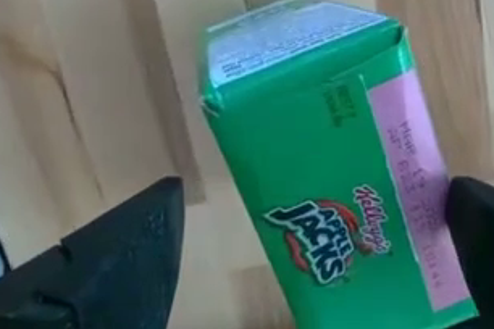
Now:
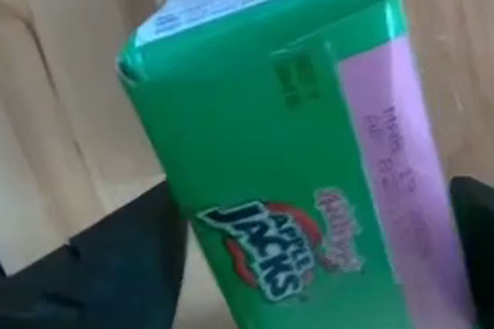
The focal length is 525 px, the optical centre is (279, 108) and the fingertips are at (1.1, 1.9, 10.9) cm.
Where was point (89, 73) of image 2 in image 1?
[110, 116]
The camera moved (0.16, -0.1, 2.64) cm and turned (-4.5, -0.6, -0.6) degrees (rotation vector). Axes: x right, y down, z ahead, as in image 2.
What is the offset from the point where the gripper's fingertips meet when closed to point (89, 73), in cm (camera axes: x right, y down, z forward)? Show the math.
In image 1: (110, 116)
Lens distortion: small
With the camera's turn undone = (110, 116) rotated by (4.5, 0.6, 0.6) degrees = (116, 73)
Parallax in x = 116 - 89 = 27 px
Pixels from centre = 116 - 279 = -163 px
Depth = (focal length * move right - pixels from centre * move ahead) / parallax = (525 * 0.16 - (-163) * 2.64) / 27 = (84 - (-430.32)) / 27 = 514.32 / 27 = 19.0 cm
Right of the camera = (x - centre x) * depth / focal length = (89 - 279) * 19.0 / 525 = -6.9 cm
Down from the camera = (y - centre y) * depth / focal length = (73 - 108) * 19.0 / 525 = -1.3 cm
From the fingertips = (right, down, depth) - fingertips = (-6.9, -1.3, 19.0) - (1.1, 1.9, 10.9) = (-8.0, -3.2, 8.1) cm
If I closed now, would that point be between the fingertips? no
